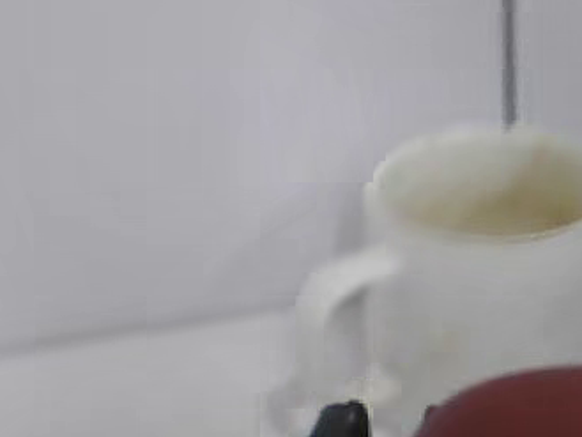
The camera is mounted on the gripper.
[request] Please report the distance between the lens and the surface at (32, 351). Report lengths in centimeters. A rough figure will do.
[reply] 38
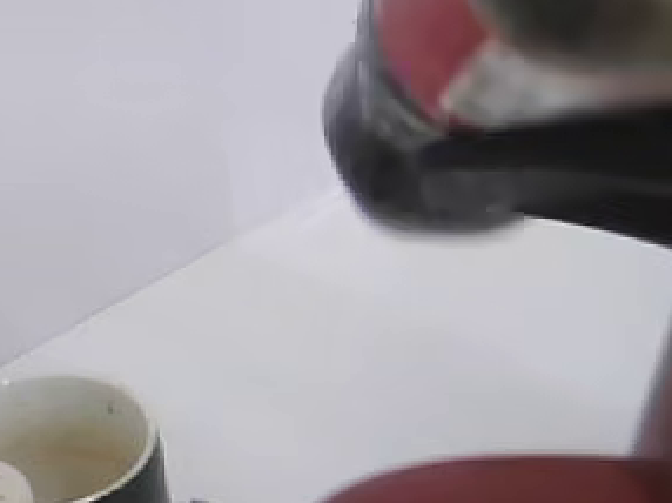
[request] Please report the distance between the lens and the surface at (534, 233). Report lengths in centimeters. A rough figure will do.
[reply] 76
